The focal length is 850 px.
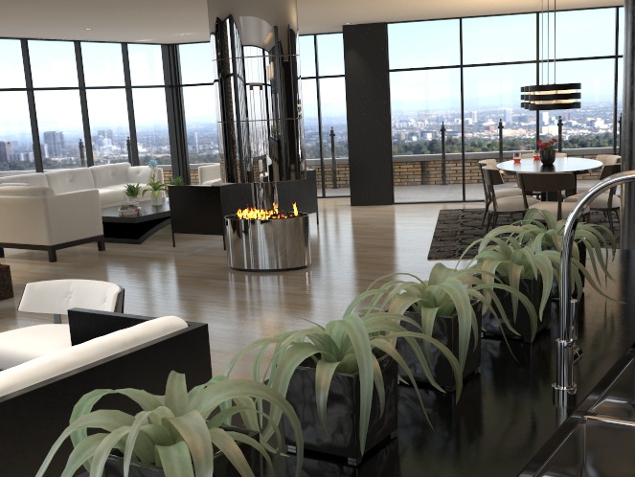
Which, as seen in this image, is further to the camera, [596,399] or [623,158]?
[623,158]

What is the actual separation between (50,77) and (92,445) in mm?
12470

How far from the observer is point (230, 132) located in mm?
8292

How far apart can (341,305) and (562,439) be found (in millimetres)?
5456

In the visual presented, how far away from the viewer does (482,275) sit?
191 centimetres

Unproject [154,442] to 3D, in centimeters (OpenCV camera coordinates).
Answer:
(-21, 26, 106)

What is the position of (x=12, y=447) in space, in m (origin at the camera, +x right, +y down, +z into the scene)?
(-0.99, 0.68, 2.73)

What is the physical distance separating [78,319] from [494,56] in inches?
393

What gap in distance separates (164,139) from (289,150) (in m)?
6.96

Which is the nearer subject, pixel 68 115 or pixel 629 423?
pixel 629 423

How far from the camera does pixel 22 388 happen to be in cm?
281

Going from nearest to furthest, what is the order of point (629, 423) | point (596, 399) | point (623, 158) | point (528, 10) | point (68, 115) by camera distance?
point (629, 423), point (596, 399), point (623, 158), point (528, 10), point (68, 115)

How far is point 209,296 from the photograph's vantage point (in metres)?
7.47

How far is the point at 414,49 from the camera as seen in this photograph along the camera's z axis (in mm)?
12846

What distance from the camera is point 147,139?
47.1 ft

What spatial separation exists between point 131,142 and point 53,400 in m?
11.6

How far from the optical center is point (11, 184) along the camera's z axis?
1136 cm

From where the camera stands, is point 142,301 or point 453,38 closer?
point 142,301

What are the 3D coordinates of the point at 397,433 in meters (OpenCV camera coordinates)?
(0.14, 0.33, 1.43)

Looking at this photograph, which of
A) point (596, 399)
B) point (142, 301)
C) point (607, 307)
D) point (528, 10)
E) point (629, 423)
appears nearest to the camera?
point (629, 423)

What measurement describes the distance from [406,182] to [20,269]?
6.17 m

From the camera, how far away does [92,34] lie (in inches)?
483

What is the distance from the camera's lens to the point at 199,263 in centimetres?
907
